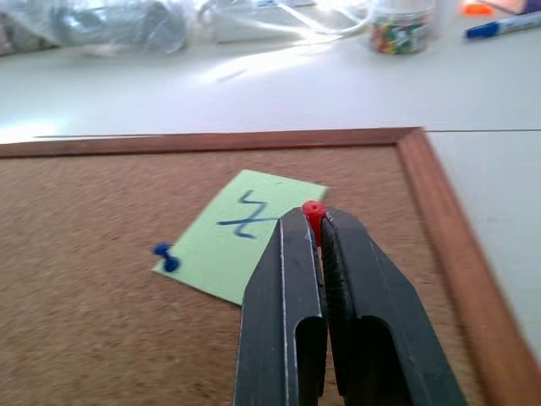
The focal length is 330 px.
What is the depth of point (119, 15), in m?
0.401
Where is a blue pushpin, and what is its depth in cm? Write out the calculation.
Location: (166, 256)
Endpoints: (159, 243), (176, 269)
Span in pixels = sqrt((176 - 159)^2 + (269 - 243)^2) = 31 px
Physical span ≈ 1.3 cm
Depth = focal length * physical span / span in pixels = 330 * 1.3 / 31 = 13.8 cm
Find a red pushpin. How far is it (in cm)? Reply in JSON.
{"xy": [314, 210], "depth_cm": 9.4}
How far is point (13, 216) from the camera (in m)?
0.178
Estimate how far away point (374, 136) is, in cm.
20.3
